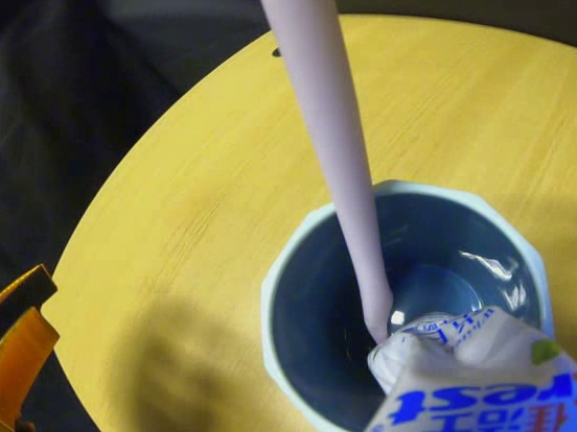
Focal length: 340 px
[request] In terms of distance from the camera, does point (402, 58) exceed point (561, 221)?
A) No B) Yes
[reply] B)
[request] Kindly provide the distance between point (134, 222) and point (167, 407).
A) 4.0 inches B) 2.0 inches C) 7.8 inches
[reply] C)
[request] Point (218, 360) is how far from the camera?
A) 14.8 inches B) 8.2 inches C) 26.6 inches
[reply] B)
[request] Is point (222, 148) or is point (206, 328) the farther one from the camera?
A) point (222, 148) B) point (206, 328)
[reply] A)
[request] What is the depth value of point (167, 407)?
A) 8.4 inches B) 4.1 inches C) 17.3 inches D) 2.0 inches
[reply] A)
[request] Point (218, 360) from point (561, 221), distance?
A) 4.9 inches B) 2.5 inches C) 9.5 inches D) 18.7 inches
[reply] C)
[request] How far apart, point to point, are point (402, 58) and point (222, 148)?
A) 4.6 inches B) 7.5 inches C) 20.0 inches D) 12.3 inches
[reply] B)
